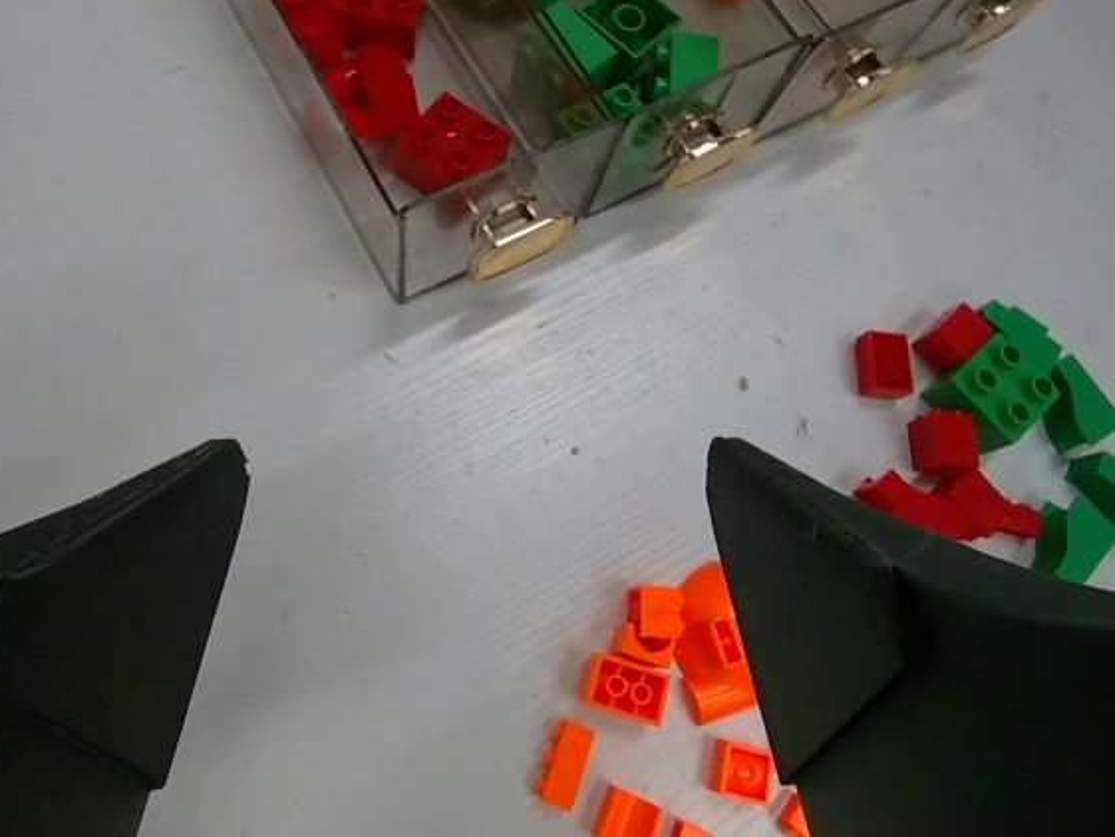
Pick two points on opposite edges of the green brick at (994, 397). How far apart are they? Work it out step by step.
Actual size ≈ 3.0 cm
Opposite edges: (964, 365), (1025, 430)
Size in pixels = √((1025 − 964)² + (430 − 365)²) = 89 px
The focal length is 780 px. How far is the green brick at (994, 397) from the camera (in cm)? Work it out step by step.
Distance from the camera = focal length × actual size / size in pixels = 780 × 3.0 / 89 = 26.3 cm
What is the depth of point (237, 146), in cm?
29.8
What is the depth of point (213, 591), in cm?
13.7
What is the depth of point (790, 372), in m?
0.296
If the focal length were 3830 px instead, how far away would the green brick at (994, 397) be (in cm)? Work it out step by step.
Distance from the camera = focal length × actual size / size in pixels = 3830 × 3.0 / 89 = 129.1 cm
